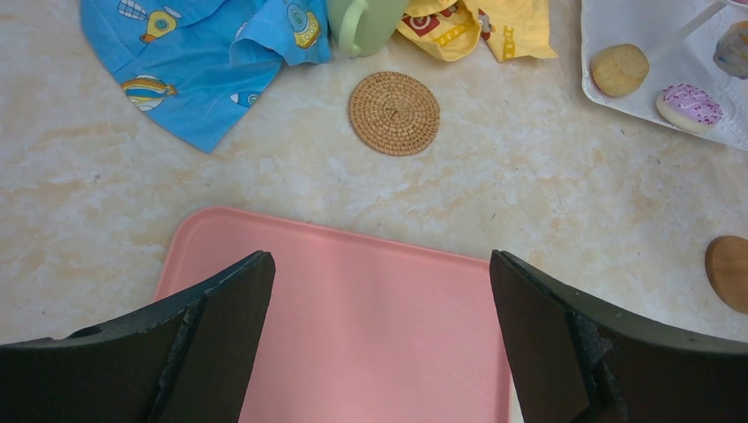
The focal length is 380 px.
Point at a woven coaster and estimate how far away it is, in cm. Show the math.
Location: (393, 105)
Edges: (350, 99), (438, 128)
Size in pixels = √((438 - 350)² + (128 - 99)²) = 93 px
True size ≈ 9.7 cm
Depth = focal length × true size / size in pixels = 380 × 9.7 / 93 = 39.6 cm
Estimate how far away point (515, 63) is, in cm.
46.2
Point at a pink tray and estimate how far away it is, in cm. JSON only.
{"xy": [380, 352], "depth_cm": 32.8}
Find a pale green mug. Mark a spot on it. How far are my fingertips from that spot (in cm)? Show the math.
Where the fingertips would meet: pixel (380, 261), depth ≈ 14.9 cm
Pale green mug: pixel (364, 19), depth ≈ 34.9 cm
Forward = object depth - fingertip depth = 34.9 - 14.9 = 20.0 cm
Right of the fingertips ≈ -1.4 cm
Down from the fingertips ≈ -19.6 cm
Straight-line distance = √(forward² + right² + down²) = √(20.0² + (-1.4)² + (-19.6)²) = 28.0 cm
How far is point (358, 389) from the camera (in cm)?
31.5
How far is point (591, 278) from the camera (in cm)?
39.6
